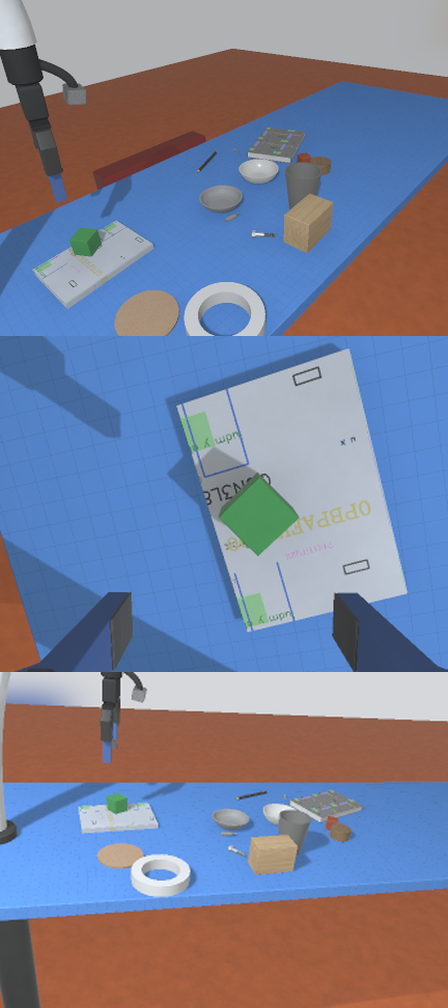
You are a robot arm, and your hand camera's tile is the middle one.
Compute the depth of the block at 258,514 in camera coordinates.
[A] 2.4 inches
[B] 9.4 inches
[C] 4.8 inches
B

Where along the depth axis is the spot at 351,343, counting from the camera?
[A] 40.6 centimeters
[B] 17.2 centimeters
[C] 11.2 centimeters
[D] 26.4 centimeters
D

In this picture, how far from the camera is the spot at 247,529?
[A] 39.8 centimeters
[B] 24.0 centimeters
B

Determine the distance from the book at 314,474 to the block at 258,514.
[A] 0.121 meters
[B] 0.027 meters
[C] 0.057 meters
C

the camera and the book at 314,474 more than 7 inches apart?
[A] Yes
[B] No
A

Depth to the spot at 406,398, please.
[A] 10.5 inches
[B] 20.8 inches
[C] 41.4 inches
A

